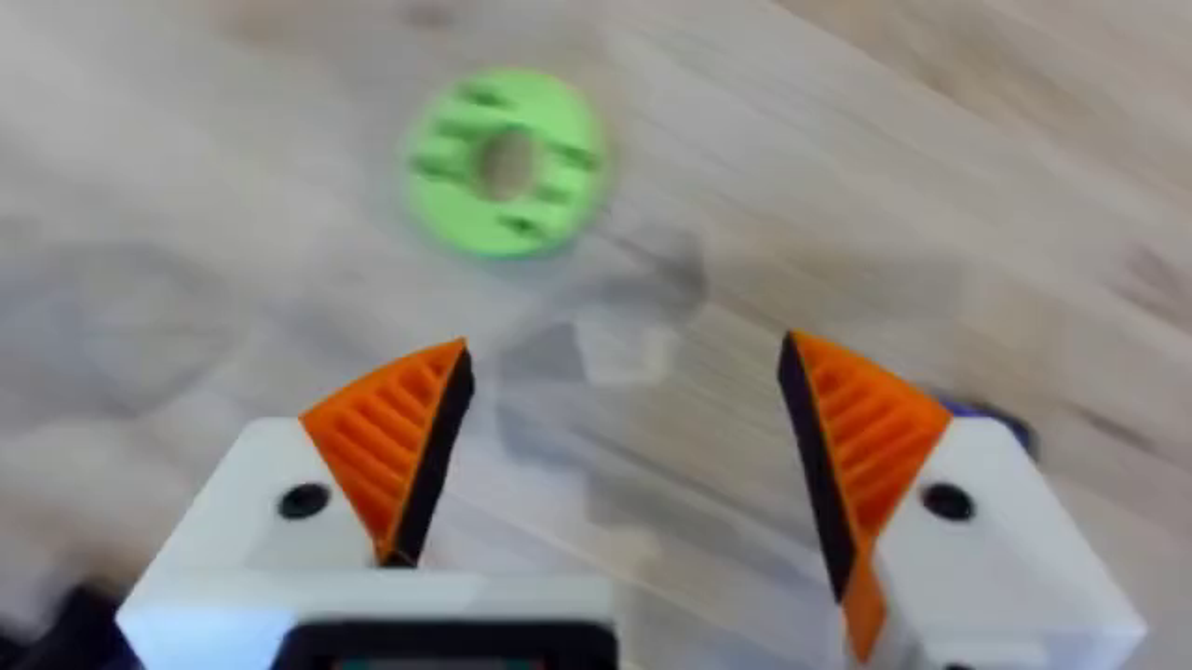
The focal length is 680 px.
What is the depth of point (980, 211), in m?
0.330
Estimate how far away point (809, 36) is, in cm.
33.1
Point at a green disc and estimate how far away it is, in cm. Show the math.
Position in the image: (507, 101)
Edges: (507, 69), (507, 255)
Size in the image = 255 - 69 = 186 px
Real size ≈ 8.7 cm
Distance = focal length × real size / size in the image = 680 × 8.7 / 186 = 31.8 cm
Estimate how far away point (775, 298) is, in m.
0.336
